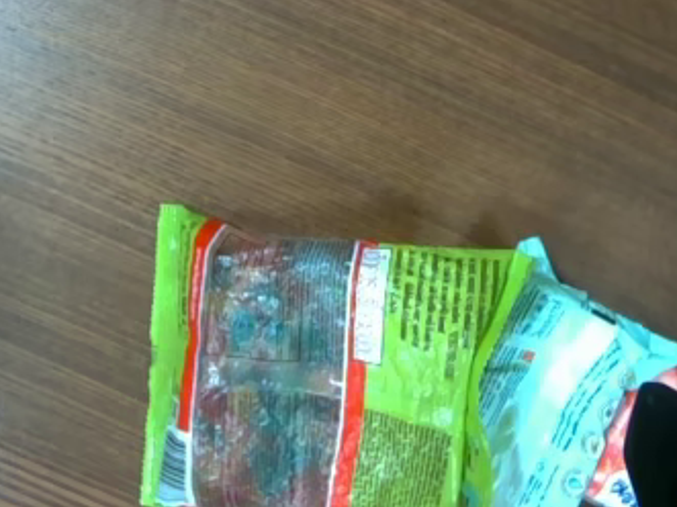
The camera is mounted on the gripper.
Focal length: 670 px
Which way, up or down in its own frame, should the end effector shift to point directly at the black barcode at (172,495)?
Down.
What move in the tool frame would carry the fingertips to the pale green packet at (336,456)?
10 mm to the right, then 144 mm down, then 122 mm forward.
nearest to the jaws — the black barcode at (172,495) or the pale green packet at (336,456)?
The pale green packet.
